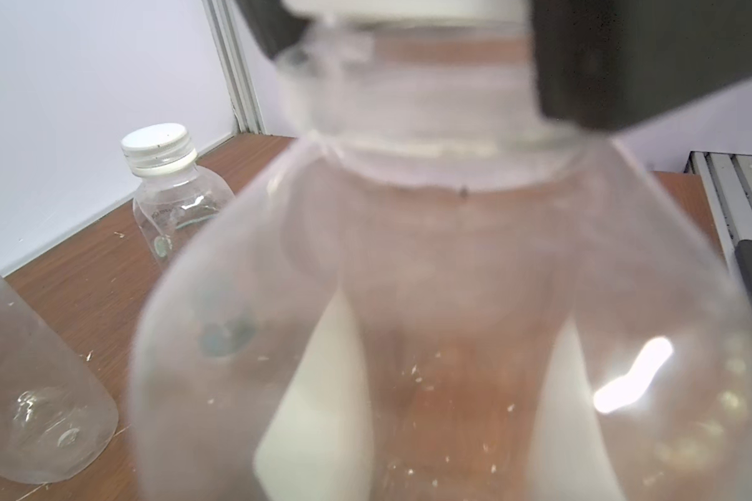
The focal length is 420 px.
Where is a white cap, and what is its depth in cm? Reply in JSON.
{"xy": [160, 151], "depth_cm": 25.6}
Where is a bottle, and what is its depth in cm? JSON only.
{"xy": [185, 193], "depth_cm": 27.2}
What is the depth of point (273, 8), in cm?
6.1
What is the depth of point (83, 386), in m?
0.278
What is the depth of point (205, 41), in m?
0.616
